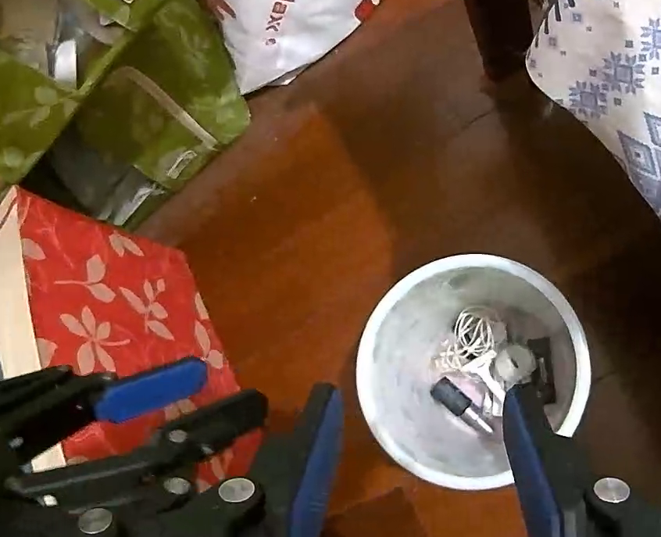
How far into the scene is the point at 612,320, counting from the camera? Tell me briefly.

0.474 m from the camera.

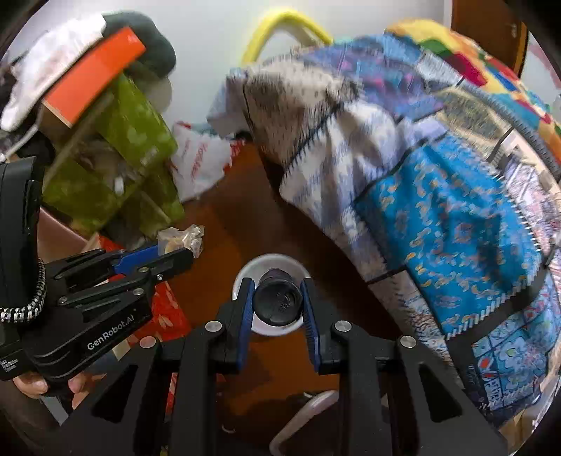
How far into the scene is the point at 242,167, counting from the camera? Tell me briefly.

0.897 m from the camera.

